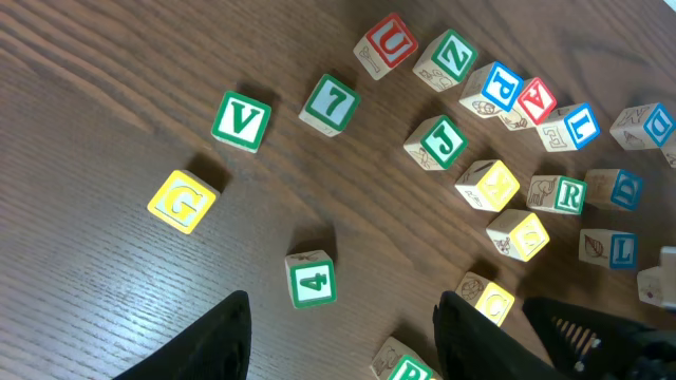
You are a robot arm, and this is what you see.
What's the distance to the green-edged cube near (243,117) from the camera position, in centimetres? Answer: 21.6 cm
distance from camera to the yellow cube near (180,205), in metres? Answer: 0.209 m
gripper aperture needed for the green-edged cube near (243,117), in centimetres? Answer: 3.0 cm
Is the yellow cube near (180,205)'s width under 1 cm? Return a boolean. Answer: false
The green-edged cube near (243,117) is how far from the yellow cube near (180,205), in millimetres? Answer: 67 mm
